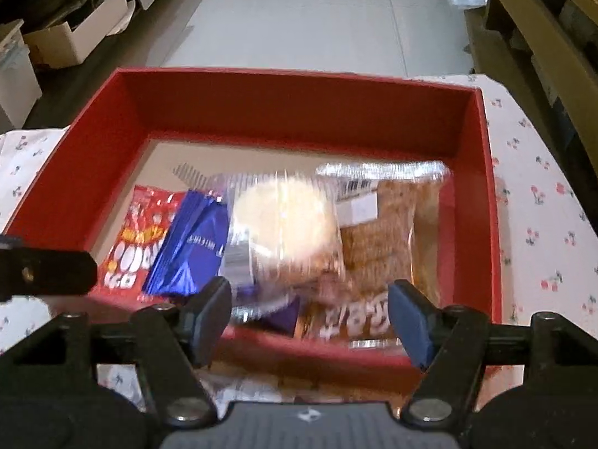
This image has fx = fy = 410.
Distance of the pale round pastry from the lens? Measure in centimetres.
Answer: 21.6 centimeters
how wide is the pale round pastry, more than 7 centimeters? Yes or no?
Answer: No
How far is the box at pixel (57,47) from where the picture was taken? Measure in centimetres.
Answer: 71.5 centimeters
